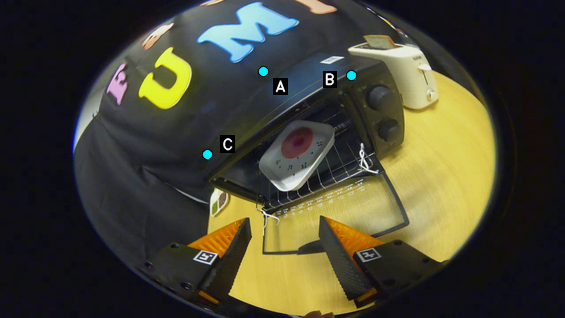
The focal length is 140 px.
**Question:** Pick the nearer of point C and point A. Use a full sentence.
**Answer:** In this photo, of point C and point A, the one closer to the camera is point A.

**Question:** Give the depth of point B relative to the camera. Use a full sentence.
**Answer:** The distance from the camera to point B is 9.5 cm.

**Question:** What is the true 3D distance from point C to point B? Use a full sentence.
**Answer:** A string stretched from point C to point B would measure 67.7 cm.

